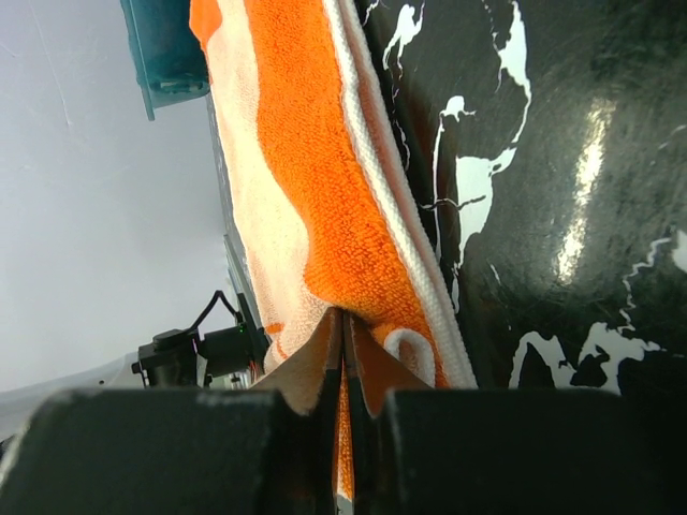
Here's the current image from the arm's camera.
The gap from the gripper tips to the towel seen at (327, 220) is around 3.8 cm.
